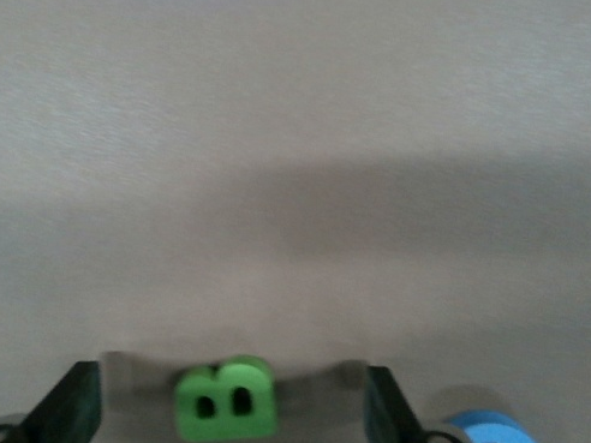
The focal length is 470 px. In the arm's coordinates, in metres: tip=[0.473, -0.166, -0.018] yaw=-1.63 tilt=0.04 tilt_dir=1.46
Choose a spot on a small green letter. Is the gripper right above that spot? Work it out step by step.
Small green letter: pixel (227, 402)
Going straight down, the gripper lands at: (232, 388)
Gap right in the picture ~ 0.000 m
Gap up in the picture ~ 0.003 m
Picture right, in the arm's axes = (cos(yaw), sin(yaw)) = (cos(-1.63), sin(-1.63)) = (-0.059, -0.998)
Picture up, in the arm's axes = (-sin(yaw), cos(yaw)) = (0.998, -0.059)
Move = gap right * picture right + gap up * picture up = 0.000 * (-0.059, -0.998) + 0.003 * (0.998, -0.059) = (0.003, 0.000) m
Goal = tip + move = (0.473, -0.166) + (0.003, 0.000) = (0.476, -0.166) m
Length of the move = sqrt(0.003**2 + 0.000**2) = 0.003 m
Lined up (within 0.02 m)? 0.003 < 0.02, so yes
